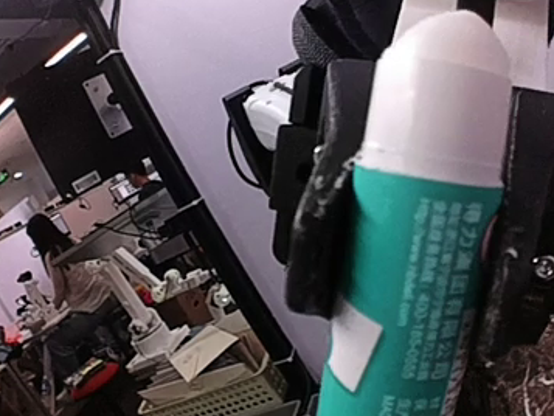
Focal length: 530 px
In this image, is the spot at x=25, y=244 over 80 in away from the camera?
yes
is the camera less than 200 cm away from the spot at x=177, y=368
yes
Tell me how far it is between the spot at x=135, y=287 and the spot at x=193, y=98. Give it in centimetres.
74.2 cm
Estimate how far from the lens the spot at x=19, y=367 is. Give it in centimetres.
328.2 cm
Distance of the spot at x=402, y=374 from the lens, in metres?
0.073 m
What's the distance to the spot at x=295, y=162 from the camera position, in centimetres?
14.8 cm
